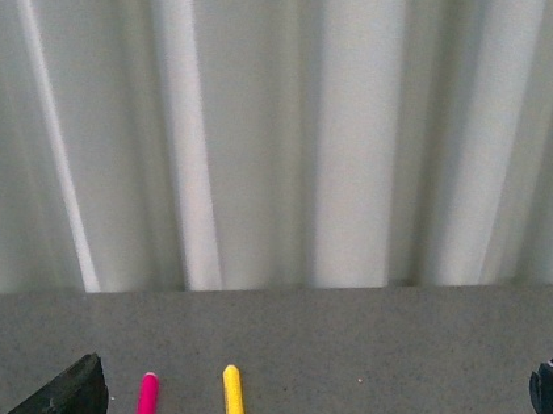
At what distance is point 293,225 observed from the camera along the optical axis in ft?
2.20

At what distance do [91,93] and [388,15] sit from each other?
30.7 cm

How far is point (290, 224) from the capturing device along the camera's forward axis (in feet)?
2.20

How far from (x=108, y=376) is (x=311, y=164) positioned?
0.32 metres

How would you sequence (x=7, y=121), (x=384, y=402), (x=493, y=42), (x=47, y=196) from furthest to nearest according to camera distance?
1. (x=47, y=196)
2. (x=7, y=121)
3. (x=493, y=42)
4. (x=384, y=402)

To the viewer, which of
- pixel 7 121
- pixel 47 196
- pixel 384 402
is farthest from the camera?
pixel 47 196

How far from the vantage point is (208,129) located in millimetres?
551

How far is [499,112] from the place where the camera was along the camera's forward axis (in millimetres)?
561

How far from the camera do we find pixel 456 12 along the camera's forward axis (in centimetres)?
56.0

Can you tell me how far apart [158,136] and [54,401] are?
0.55 metres

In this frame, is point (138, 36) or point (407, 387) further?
point (138, 36)

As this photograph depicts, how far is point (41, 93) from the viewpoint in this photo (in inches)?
20.97

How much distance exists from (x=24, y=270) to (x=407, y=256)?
50.8 cm

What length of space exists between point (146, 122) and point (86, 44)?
104 millimetres

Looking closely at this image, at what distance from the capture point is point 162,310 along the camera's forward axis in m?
0.61

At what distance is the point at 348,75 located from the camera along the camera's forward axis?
1.792 ft

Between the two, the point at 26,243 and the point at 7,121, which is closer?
the point at 7,121

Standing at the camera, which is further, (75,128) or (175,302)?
(175,302)

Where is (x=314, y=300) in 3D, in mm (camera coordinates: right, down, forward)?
(46, 114, 630)

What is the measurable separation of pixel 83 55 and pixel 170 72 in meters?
0.09

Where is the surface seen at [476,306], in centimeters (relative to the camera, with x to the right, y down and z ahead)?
(23.7, 11.9, 61.4)

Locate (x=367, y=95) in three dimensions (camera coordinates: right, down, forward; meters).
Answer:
(0.093, -0.113, 0.550)

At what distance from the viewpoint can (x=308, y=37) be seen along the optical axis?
0.56m
